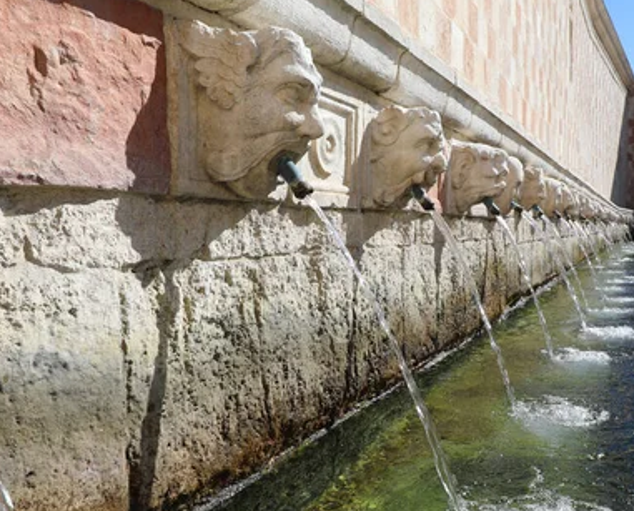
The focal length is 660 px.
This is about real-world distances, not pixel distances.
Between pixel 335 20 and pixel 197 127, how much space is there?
757mm

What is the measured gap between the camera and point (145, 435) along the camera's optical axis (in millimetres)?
1513

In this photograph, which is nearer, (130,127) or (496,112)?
(130,127)

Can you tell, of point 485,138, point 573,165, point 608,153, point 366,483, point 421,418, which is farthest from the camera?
point 608,153

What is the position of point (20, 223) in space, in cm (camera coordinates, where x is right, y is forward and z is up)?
(-57, 123, 6)

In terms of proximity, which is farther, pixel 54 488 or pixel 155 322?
pixel 155 322

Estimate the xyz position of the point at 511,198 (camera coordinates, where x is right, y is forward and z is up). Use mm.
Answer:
(1425, 5058, 412)

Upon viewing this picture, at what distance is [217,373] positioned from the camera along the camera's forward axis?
5.82ft

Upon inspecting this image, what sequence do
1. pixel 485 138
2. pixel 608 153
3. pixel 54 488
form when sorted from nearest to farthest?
pixel 54 488 → pixel 485 138 → pixel 608 153

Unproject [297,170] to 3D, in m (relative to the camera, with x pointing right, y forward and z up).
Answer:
(-0.06, 1.81, 0.23)

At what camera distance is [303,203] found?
2.25 meters

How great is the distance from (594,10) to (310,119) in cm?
1319

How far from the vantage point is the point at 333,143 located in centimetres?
253

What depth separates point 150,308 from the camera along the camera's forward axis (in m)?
1.54

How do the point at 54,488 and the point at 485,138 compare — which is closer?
the point at 54,488

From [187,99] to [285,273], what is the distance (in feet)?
2.19

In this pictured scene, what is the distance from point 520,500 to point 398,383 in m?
1.24

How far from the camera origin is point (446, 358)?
3.65 m

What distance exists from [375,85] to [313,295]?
1.00m

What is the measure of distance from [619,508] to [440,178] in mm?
2379

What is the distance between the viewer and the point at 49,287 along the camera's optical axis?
1.28 metres

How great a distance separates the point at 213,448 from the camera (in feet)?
5.75

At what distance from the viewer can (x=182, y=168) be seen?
168cm
